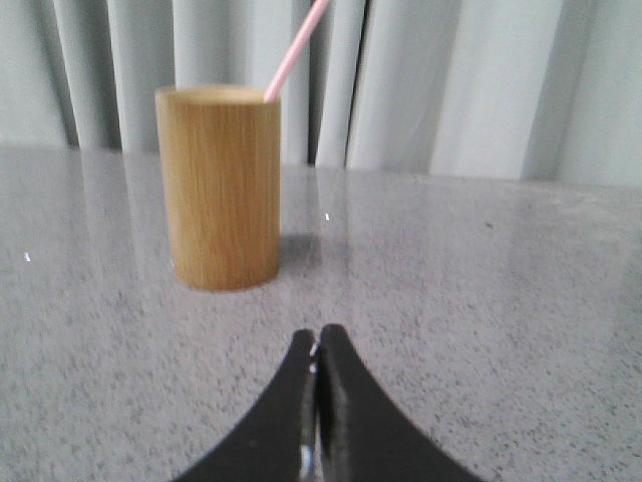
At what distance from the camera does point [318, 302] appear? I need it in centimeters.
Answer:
33.7
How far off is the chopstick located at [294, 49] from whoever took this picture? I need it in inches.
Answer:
13.2
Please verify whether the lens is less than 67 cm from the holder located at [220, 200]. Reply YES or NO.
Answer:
YES.
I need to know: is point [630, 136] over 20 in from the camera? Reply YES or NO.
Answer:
YES.
